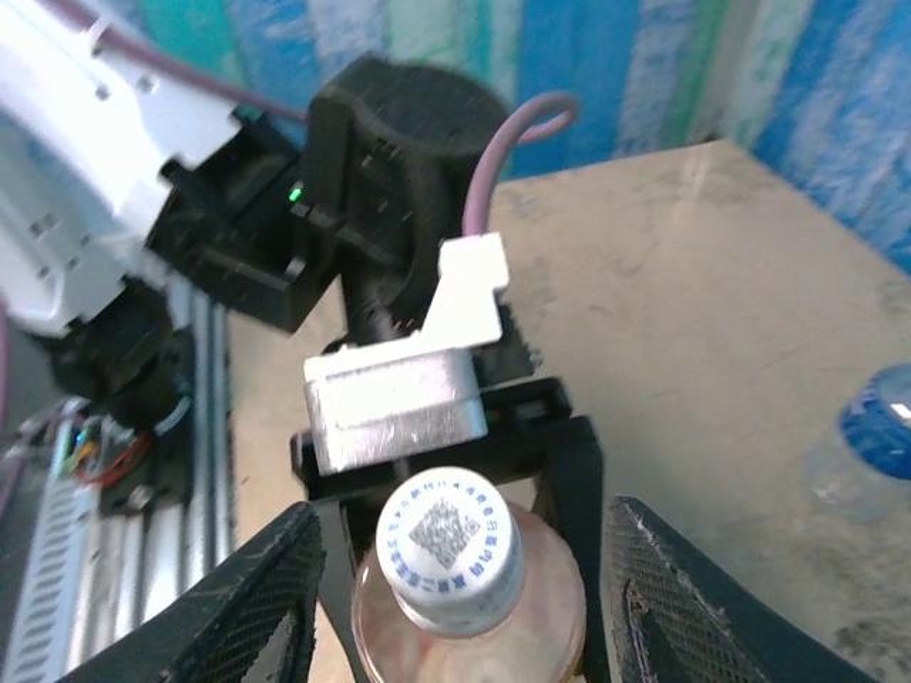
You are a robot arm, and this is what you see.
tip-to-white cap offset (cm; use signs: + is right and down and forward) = [-0.3, 1.6, 1.4]
